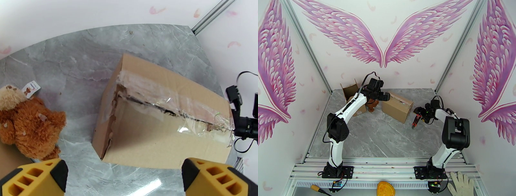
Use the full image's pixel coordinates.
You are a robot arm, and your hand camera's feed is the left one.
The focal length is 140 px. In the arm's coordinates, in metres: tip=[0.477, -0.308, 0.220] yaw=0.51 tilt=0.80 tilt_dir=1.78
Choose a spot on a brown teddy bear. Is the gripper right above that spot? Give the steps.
Brown teddy bear: at (28, 126)
Going straight down, the gripper lands at: (115, 159)
Offset right in the image ≈ -0.127 m
Offset up in the image ≈ 0.030 m
Image right, in the arm's axes = (cos(yaw), sin(yaw)) = (cos(0.51), sin(0.51)) = (0.873, 0.488)
Image up, in the arm's axes = (-sin(yaw), cos(yaw)) = (-0.488, 0.873)
Move = offset right × image right + offset up × image up = -0.127 × (0.873, 0.488) + 0.030 × (-0.488, 0.873) = (-0.126, -0.036) m
Target = tip + move = (0.477, -0.308) + (-0.126, -0.036) = (0.351, -0.344) m
Distance to move = √((-0.126)² + (-0.036)²) = 0.131 m
Lined up (within 0.02 m)? 0.131 ≥ 0.02, so no
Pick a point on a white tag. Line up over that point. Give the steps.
White tag: at (31, 88)
Going straight down, the gripper lands at: (115, 159)
Offset right in the image ≈ -0.170 m
Offset up in the image ≈ 0.119 m
Image right, in the arm's axes = (cos(yaw), sin(yaw)) = (cos(0.51), sin(0.51)) = (0.873, 0.488)
Image up, in the arm's axes = (-sin(yaw), cos(yaw)) = (-0.488, 0.873)
Move = offset right × image right + offset up × image up = -0.170 × (0.873, 0.488) + 0.119 × (-0.488, 0.873) = (-0.206, 0.021) m
Target = tip + move = (0.477, -0.308) + (-0.206, 0.021) = (0.271, -0.287) m
Distance to move = √((-0.206)² + 0.021²) = 0.207 m
Lined up before moving (within 0.02 m)? 0.207 ≥ 0.02, so no
